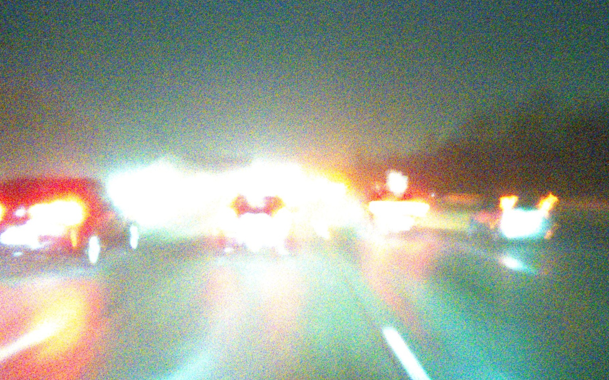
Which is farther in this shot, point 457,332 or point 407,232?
point 407,232

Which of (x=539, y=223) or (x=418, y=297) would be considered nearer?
(x=418, y=297)

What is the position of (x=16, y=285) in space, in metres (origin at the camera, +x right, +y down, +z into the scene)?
(-4.10, 1.29, 8.44)

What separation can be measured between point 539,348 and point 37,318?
17.2 ft

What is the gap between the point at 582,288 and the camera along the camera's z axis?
8.87 m

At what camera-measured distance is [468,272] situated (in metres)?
10.4

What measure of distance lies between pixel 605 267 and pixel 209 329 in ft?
28.3

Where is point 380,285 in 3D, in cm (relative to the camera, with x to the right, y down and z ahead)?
(115, 139, 887)

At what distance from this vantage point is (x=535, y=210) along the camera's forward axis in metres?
16.0

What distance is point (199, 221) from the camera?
11.4 m

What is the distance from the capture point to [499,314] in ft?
23.0

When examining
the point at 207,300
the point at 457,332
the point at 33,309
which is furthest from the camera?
the point at 207,300

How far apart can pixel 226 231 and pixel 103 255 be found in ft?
8.50

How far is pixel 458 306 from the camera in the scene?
25.1 feet

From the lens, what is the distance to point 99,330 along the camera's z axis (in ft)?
20.1

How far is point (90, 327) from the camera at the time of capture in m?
6.26

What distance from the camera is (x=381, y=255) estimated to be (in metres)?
12.7

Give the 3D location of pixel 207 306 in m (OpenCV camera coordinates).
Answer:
(-1.21, 1.40, 7.37)

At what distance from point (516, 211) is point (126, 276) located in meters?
11.1

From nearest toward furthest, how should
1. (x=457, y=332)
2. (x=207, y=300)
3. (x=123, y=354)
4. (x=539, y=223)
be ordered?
(x=123, y=354) < (x=457, y=332) < (x=207, y=300) < (x=539, y=223)

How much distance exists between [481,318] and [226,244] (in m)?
5.83

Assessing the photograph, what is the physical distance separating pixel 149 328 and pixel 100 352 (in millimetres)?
900

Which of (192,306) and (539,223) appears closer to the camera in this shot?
(192,306)
